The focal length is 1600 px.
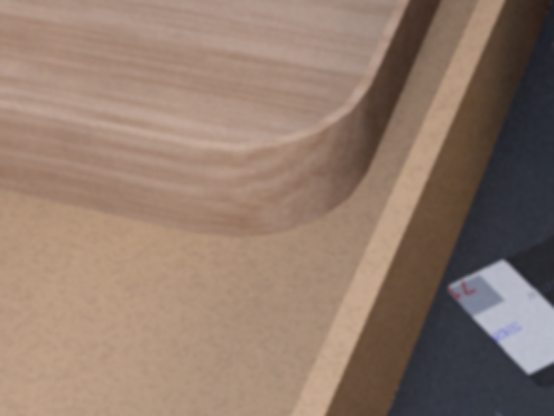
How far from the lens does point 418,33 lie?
65.3 centimetres

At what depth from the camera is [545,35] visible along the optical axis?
675 mm

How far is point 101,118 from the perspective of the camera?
633mm

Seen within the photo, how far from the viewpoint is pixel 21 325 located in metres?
0.56
